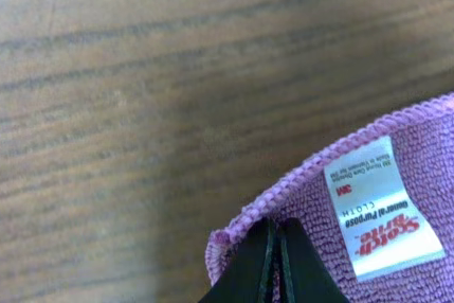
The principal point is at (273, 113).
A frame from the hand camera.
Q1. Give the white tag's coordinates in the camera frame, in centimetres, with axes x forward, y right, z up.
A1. (9.8, 3.4, -3.7)

